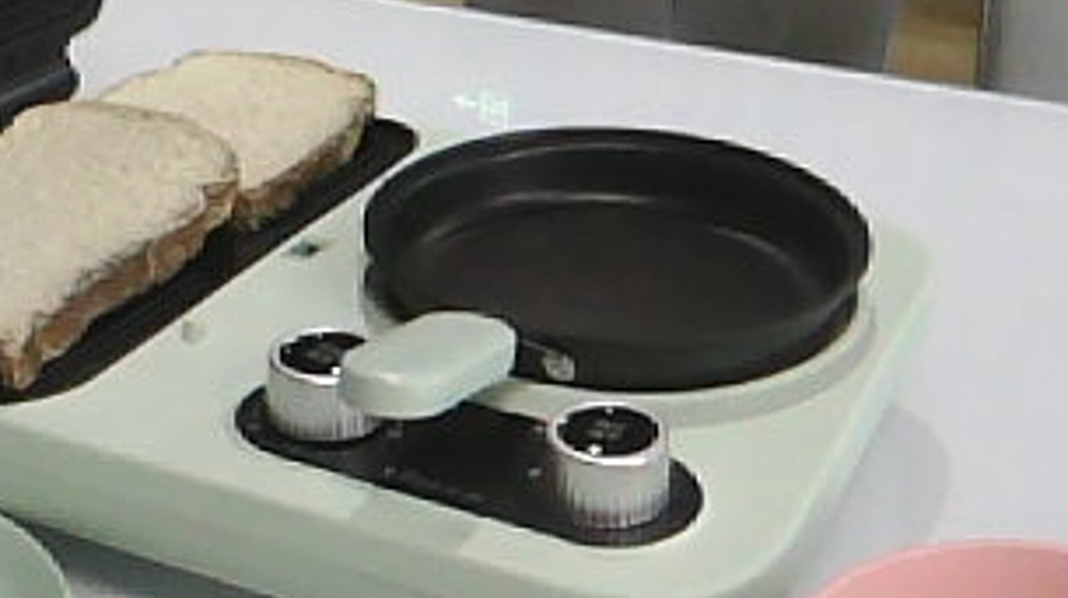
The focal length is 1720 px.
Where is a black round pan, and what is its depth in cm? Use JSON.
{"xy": [646, 257], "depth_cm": 58.8}
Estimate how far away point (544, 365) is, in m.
0.498
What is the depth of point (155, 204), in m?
0.547
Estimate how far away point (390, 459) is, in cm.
46.1
